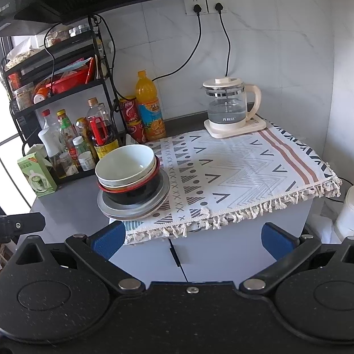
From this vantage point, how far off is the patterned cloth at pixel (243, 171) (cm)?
61.1
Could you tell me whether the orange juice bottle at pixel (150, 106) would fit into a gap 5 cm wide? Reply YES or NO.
NO.
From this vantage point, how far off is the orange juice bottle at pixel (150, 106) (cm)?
76.4
